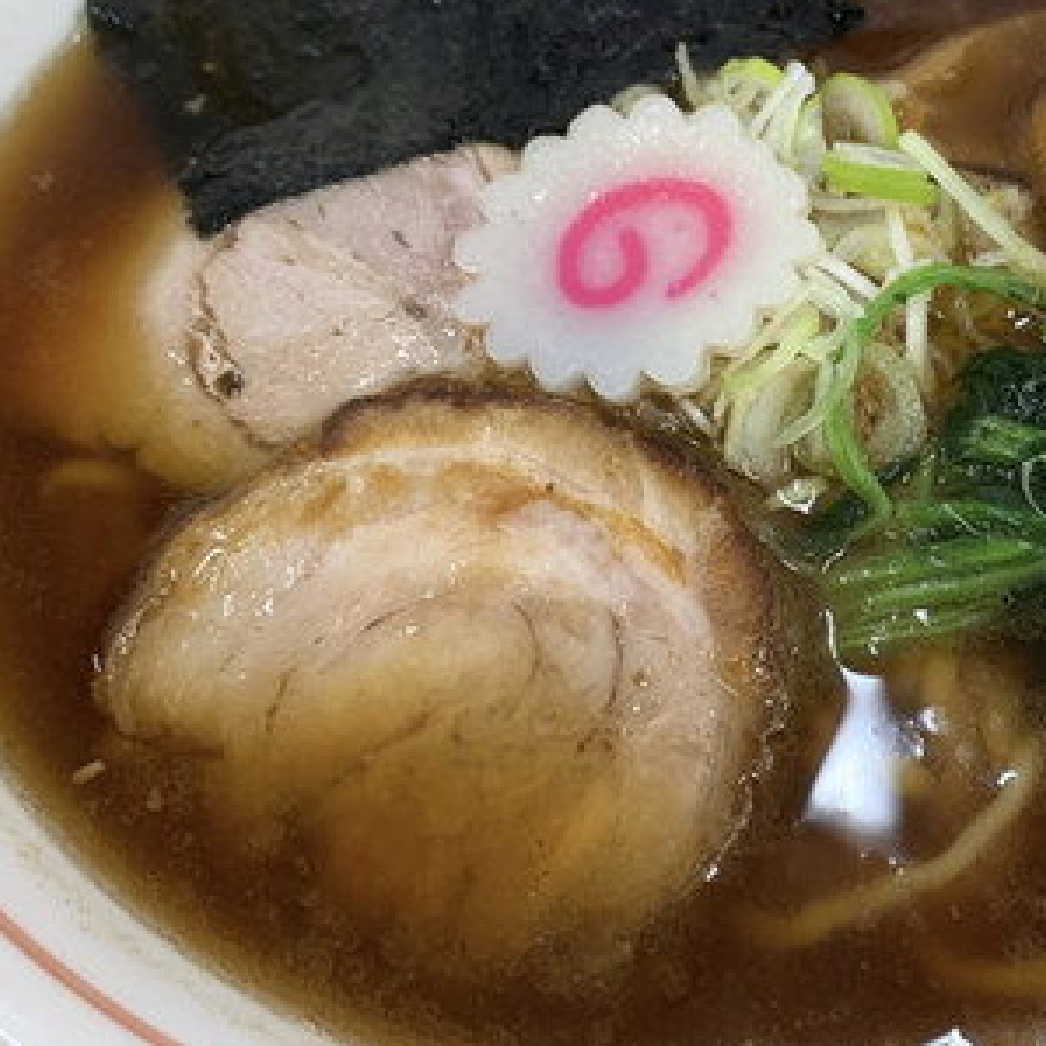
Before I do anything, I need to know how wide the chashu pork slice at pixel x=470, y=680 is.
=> 66 mm.
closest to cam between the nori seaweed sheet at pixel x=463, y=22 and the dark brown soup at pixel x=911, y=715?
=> The dark brown soup.
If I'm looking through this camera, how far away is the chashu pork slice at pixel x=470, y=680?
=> 236 mm.
